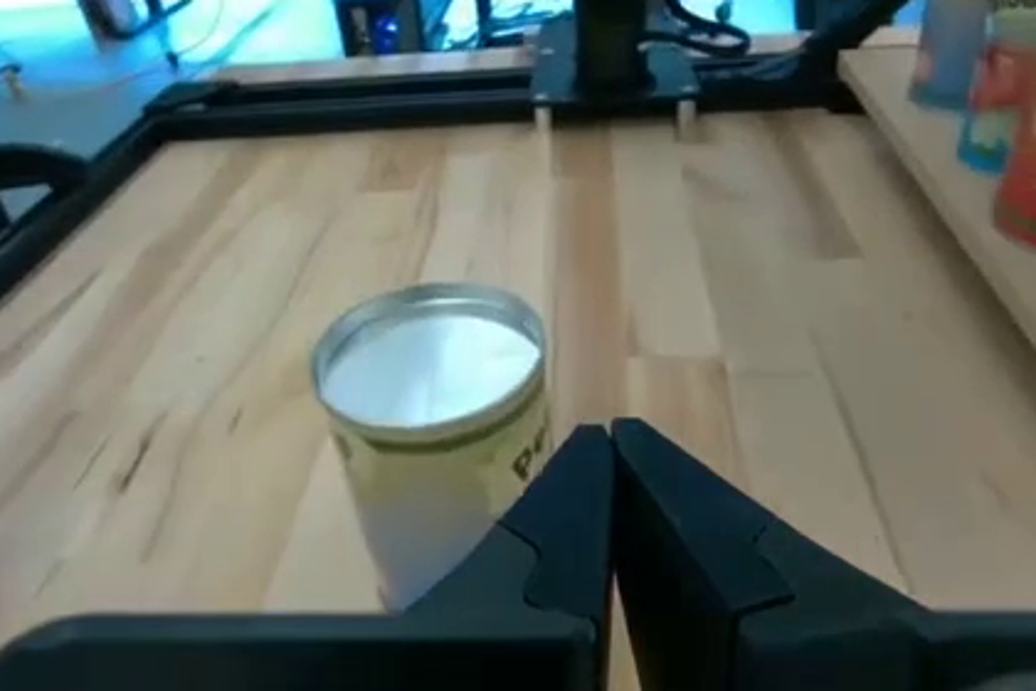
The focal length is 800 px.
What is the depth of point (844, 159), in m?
0.524
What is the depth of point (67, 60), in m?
3.614
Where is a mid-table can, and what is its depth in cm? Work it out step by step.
Location: (432, 354)
Endpoints: (345, 467), (545, 403)
Size in the image = sqrt((545 - 345)^2 + (467 - 403)^2) = 210 px
Real size: about 5.8 cm
Distance = focal length * real size / size in the image = 800 * 5.8 / 210 = 22.1 cm
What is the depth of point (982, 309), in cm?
38.2
